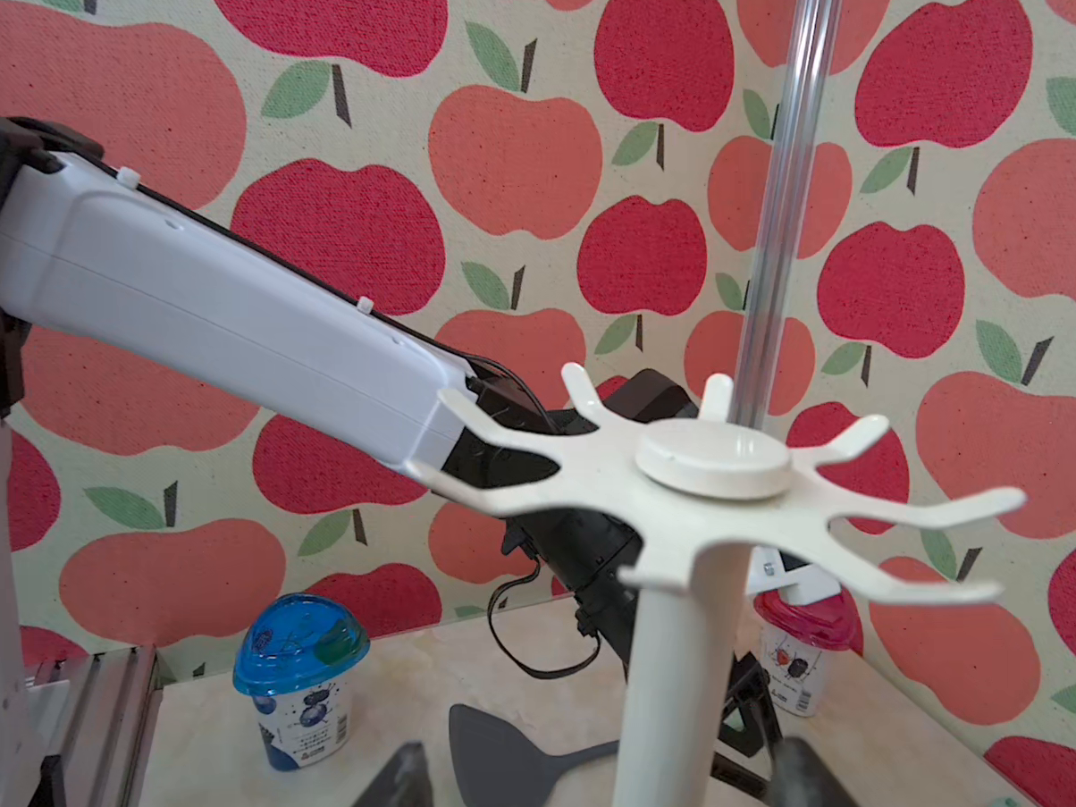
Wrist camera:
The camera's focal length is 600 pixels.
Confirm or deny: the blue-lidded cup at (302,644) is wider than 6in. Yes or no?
no
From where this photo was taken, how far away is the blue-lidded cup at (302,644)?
about 19.1in
